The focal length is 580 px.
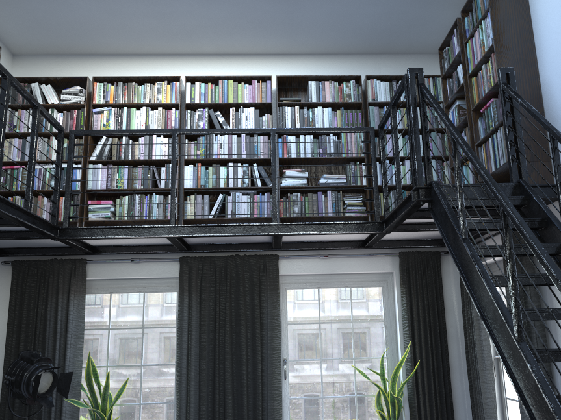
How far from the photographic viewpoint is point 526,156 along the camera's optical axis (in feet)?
12.3

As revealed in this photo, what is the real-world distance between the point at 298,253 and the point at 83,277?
202 cm

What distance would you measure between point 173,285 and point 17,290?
1389mm

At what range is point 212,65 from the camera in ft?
19.8

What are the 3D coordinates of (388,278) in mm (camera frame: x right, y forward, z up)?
(1072, 5709, -677)

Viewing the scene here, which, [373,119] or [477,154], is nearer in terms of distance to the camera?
[477,154]

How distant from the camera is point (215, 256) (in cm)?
550

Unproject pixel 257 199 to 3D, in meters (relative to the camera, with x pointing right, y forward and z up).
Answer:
(-0.21, 5.45, 0.10)

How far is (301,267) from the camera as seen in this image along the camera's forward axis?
5590 mm

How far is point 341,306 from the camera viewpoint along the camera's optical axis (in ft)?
18.6

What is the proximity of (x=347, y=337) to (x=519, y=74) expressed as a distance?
2.94 meters

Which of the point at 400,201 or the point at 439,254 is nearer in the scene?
the point at 400,201

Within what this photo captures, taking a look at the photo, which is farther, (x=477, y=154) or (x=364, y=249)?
(x=364, y=249)

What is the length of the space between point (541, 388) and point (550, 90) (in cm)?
229

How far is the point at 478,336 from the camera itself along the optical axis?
4898 millimetres

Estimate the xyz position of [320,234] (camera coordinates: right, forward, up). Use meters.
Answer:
(0.33, 4.72, -0.20)

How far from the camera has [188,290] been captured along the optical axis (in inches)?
214

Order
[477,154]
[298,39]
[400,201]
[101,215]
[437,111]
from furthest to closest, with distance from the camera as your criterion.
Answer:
[298,39] > [101,215] > [477,154] > [400,201] > [437,111]

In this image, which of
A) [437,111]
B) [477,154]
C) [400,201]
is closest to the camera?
[437,111]

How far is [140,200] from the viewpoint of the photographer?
5.44 m

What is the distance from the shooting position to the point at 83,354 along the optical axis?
5.52 metres

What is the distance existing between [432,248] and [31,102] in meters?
3.79

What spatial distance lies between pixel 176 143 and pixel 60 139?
3.08 ft
